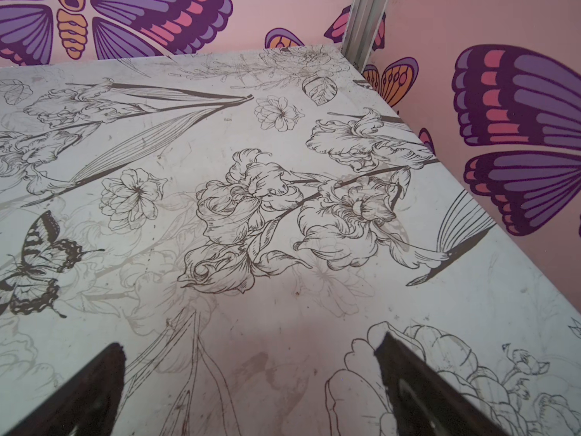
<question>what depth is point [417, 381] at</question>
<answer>8.3 centimetres</answer>
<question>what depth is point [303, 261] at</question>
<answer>19.7 centimetres</answer>
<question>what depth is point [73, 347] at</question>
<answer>14.0 centimetres</answer>
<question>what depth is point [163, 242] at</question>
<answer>18.6 centimetres</answer>
